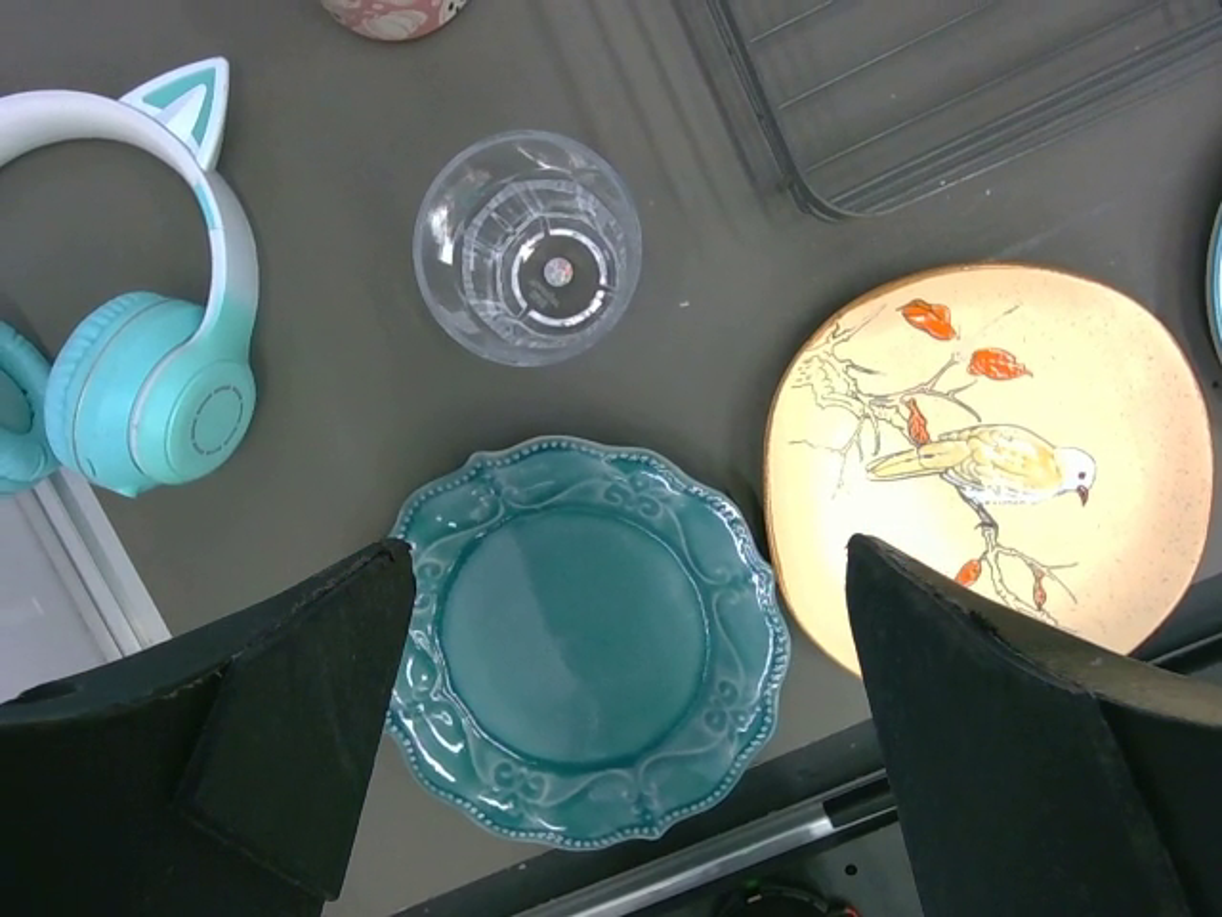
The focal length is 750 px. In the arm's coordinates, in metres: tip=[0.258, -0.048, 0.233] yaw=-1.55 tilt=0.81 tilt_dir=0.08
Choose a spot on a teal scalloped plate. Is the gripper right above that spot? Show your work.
Teal scalloped plate: at (596, 658)
Where the gripper would land: (658, 473)
Error right in the image ~ -0.031 m
Error up in the image ~ -0.093 m
Image right, in the arm's axes = (cos(yaw), sin(yaw)) = (cos(-1.55), sin(-1.55)) = (0.021, -1.000)
Image up, in the arm's axes = (-sin(yaw), cos(yaw)) = (1.000, 0.021)
Move = error right * image right + error up * image up = -0.031 * (0.021, -1.000) + (-0.093) * (1.000, 0.021) = (-0.094, 0.029) m
Target = tip + move = (0.258, -0.048) + (-0.094, 0.029) = (0.164, -0.019) m
Length of the move = sqrt((-0.094)**2 + 0.029**2) = 0.098 m
Lined up (within 0.02 m)? 0.098 >= 0.02, so no
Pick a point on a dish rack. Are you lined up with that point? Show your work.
Dish rack: at (884, 100)
Where the gripper would land: (658, 473)
Error right in the image ~ 0.105 m
Error up in the image ~ 0.169 m
Image right, in the arm's axes = (cos(yaw), sin(yaw)) = (cos(-1.55), sin(-1.55)) = (0.021, -1.000)
Image up, in the arm's axes = (-sin(yaw), cos(yaw)) = (1.000, 0.021)
Move = error right * image right + error up * image up = 0.105 * (0.021, -1.000) + 0.169 * (1.000, 0.021) = (0.171, -0.101) m
Target = tip + move = (0.258, -0.048) + (0.171, -0.101) = (0.429, -0.149) m
Length of the move = sqrt(0.171**2 + (-0.101)**2) = 0.199 m
Lined up (within 0.02 m)? 0.199 >= 0.02, so no
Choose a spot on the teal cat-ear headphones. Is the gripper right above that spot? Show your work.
Teal cat-ear headphones: at (142, 405)
Where the gripper would land: (658, 473)
Error right in the image ~ -0.208 m
Error up in the image ~ 0.032 m
Image right, in the arm's axes = (cos(yaw), sin(yaw)) = (cos(-1.55), sin(-1.55)) = (0.021, -1.000)
Image up, in the arm's axes = (-sin(yaw), cos(yaw)) = (1.000, 0.021)
Move = error right * image right + error up * image up = -0.208 * (0.021, -1.000) + 0.032 * (1.000, 0.021) = (0.028, 0.209) m
Target = tip + move = (0.258, -0.048) + (0.028, 0.209) = (0.286, 0.161) m
Length of the move = sqrt(0.028**2 + 0.209**2) = 0.211 m
Lined up (within 0.02 m)? 0.211 >= 0.02, so no
